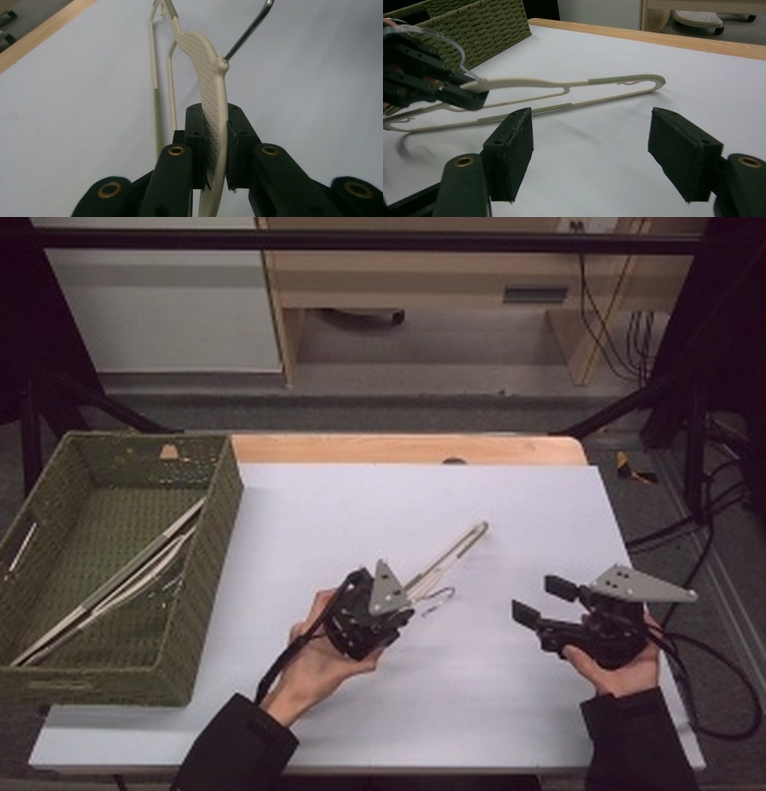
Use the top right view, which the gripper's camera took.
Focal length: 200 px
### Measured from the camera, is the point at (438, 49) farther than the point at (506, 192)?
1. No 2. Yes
2. Yes

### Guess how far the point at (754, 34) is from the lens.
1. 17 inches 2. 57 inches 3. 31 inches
2. 57 inches

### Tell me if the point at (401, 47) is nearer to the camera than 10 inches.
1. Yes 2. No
1. Yes

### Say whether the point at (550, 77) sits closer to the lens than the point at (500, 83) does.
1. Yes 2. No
2. No

